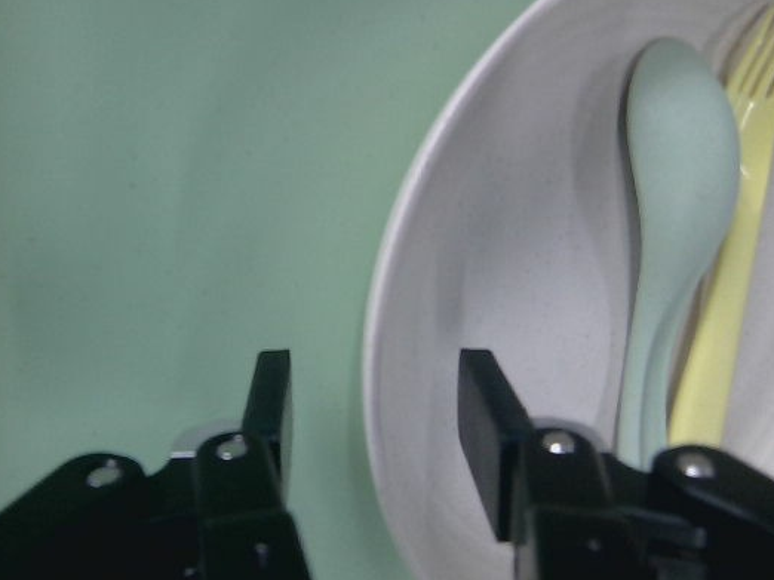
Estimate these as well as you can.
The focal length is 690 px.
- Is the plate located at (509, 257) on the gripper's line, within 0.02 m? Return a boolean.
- false
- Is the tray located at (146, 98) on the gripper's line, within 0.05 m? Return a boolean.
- false
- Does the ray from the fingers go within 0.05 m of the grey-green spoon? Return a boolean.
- false
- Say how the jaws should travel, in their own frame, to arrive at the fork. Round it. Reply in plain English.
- Roughly 0.11 m to the right, 0.07 m up and 0.06 m forward.
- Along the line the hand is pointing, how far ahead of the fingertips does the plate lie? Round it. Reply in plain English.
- 0.03 m along the approach axis.
